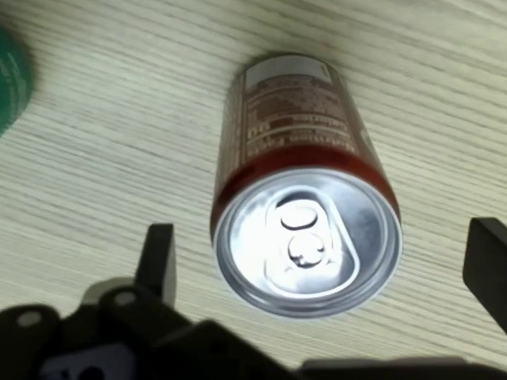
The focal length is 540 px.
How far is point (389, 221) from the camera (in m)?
0.15
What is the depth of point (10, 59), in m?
0.22
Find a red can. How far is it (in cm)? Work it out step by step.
Pixel: (305, 212)
Opposite edges: (215, 194), (385, 176)
Size in the image = √((385 − 215)² + (194 − 176)²) = 171 px
Real size ≈ 4.8 cm
Distance from the camera = focal length × real size / size in the image = 540 × 4.8 / 171 = 15.2 cm
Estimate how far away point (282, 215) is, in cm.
15.1
